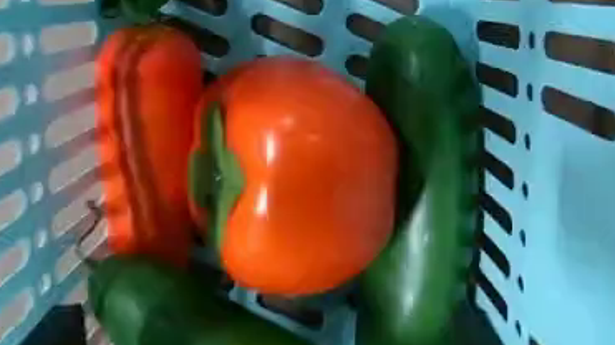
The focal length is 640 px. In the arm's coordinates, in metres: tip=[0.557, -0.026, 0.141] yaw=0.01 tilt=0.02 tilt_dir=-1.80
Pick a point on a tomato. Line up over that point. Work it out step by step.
Tomato: at (294, 150)
Spot straight below the gripper: (284, 234)
Gap right in the image ≈ 0.004 m
Gap up in the image ≈ 0.028 m
Image right, in the arm's axes = (cos(yaw), sin(yaw)) = (cos(0.01), sin(0.01)) = (1.000, 0.010)
Image up, in the arm's axes = (-sin(yaw), cos(yaw)) = (-0.010, 1.000)
Move = gap right × image right + gap up × image up = 0.004 × (1.000, 0.010) + 0.028 × (-0.010, 1.000) = (0.004, 0.028) m
Target = tip + move = (0.557, -0.026) + (0.004, 0.028) = (0.561, 0.002) m
Length of the move = √(0.004² + 0.028²) = 0.028 m
Lined up before moving (within 0.02 m)? 0.028 ≥ 0.02, so no
